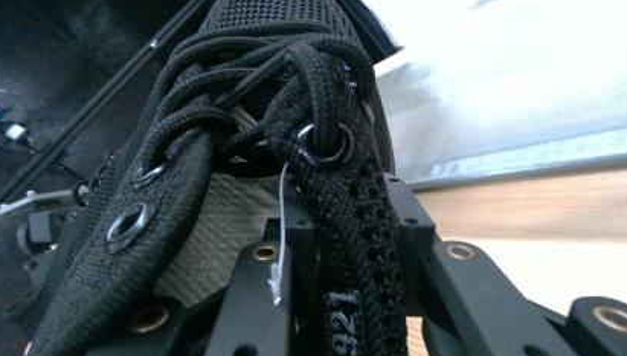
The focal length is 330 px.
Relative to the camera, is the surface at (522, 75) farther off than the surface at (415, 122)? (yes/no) No
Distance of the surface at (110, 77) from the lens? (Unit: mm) 1199
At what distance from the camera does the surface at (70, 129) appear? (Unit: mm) 1053
